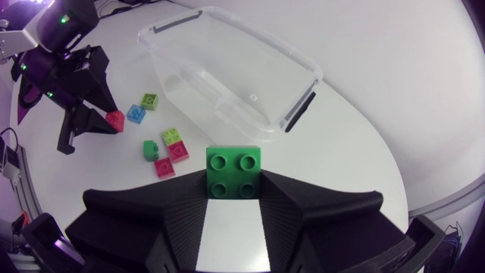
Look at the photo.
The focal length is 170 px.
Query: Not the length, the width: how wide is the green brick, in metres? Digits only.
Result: 0.031
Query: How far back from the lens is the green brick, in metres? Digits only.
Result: 0.096
